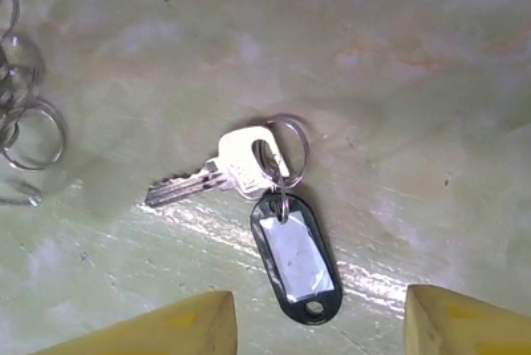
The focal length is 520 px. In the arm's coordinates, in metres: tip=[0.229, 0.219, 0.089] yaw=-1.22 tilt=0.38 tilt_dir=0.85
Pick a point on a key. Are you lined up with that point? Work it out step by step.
Key: at (242, 161)
Where the gripper would land: (362, 196)
Offset right in the image ≈ -0.039 m
Offset up in the image ≈ 0.012 m
Image right, in the arm's axes = (cos(yaw), sin(yaw)) = (cos(-1.22), sin(-1.22)) = (0.344, -0.939)
Image up, in the arm's axes = (-sin(yaw), cos(yaw)) = (0.939, 0.344)
Move = offset right × image right + offset up × image up = -0.039 × (0.344, -0.939) + 0.012 × (0.939, 0.344) = (-0.002, 0.041) m
Target = tip + move = (0.229, 0.219) + (-0.002, 0.041) = (0.227, 0.260) m
Distance to move = √((-0.002)² + 0.041²) = 0.041 m
Lined up (within 0.02 m)? 0.041 ≥ 0.02, so no
